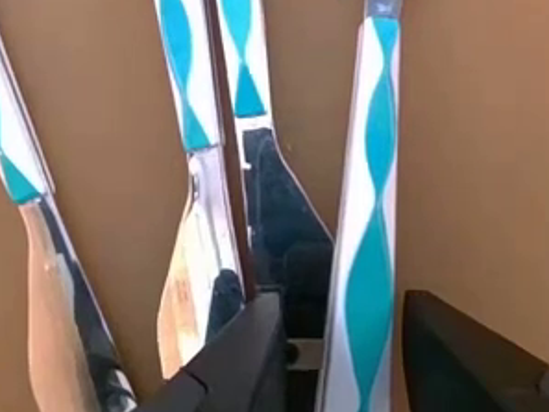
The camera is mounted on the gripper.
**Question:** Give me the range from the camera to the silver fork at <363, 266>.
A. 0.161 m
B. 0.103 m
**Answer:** B

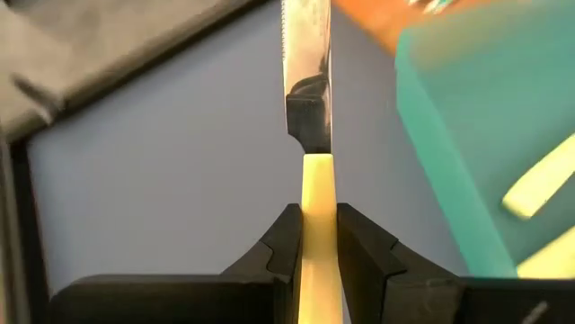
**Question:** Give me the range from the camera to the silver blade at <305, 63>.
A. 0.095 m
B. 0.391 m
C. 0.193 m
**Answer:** A

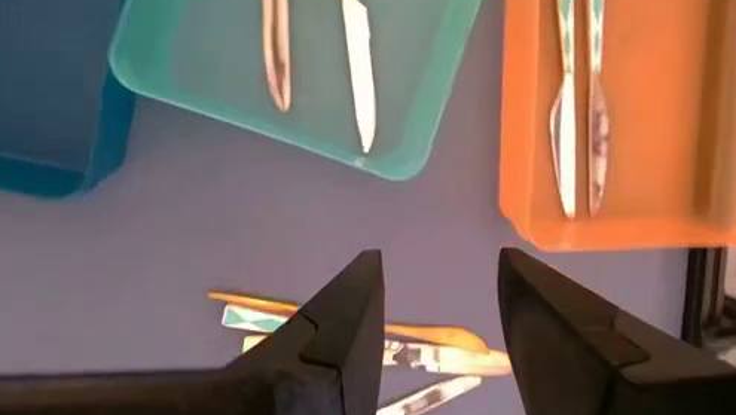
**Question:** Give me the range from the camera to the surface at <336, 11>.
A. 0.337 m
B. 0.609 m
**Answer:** A

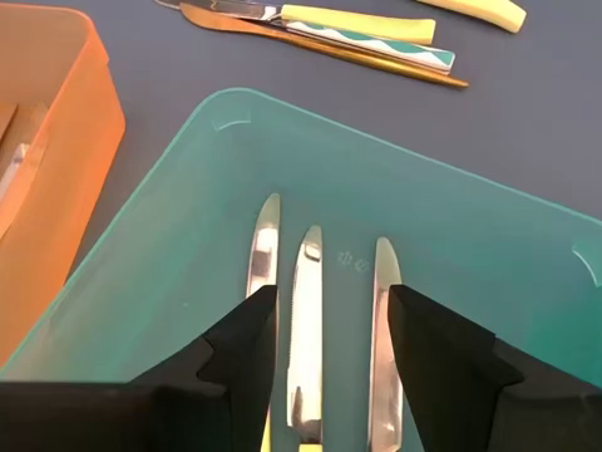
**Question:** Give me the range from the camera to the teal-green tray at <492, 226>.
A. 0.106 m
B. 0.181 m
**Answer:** B

